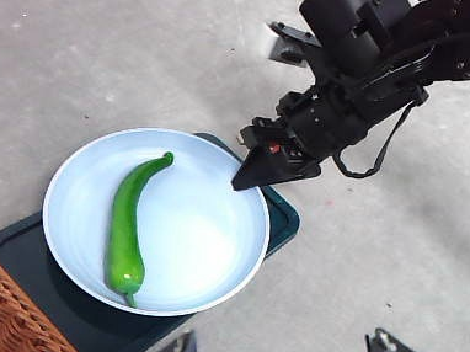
> If you stood in front of the camera facing into its lens, which hand would be on the side of the green pepper at (123, 254): left or right?
right
> If the green pepper at (123, 254) is the target, is a leftward correction in the camera view the wrong move?
no
